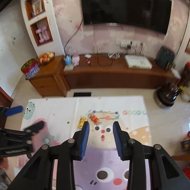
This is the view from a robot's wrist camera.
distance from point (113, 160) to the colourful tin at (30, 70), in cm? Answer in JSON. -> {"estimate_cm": 115.2}
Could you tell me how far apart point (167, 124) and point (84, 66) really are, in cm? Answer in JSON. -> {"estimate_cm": 134.4}
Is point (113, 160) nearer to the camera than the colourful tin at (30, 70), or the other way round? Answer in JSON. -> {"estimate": "point (113, 160)"}
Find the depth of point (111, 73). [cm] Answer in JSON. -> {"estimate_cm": 102.7}
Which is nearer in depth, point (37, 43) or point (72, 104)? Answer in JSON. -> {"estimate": "point (72, 104)"}
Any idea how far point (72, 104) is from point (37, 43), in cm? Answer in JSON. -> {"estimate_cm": 119.7}
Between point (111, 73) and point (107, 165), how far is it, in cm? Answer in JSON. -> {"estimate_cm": 94.3}
